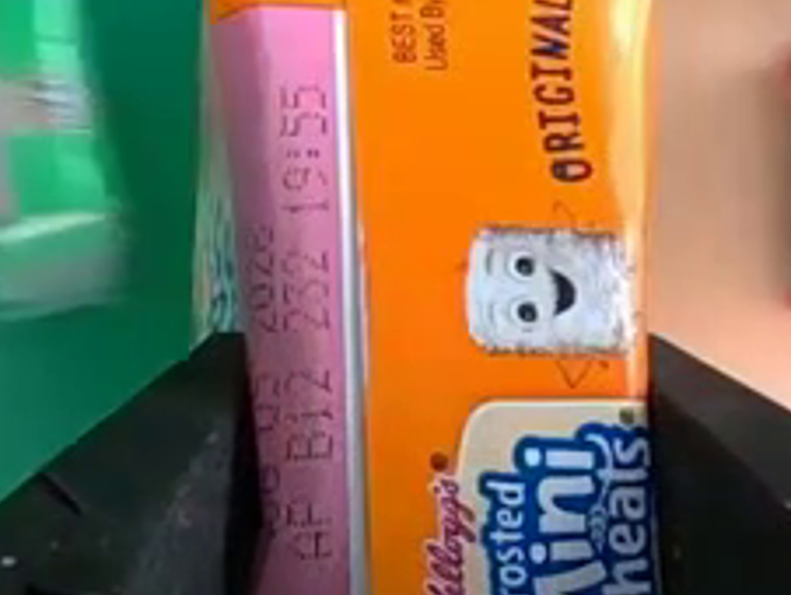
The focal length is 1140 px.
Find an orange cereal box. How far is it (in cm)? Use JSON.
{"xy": [432, 78], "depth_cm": 9.3}
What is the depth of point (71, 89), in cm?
29.7
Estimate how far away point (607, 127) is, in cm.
9.4
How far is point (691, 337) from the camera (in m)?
0.295
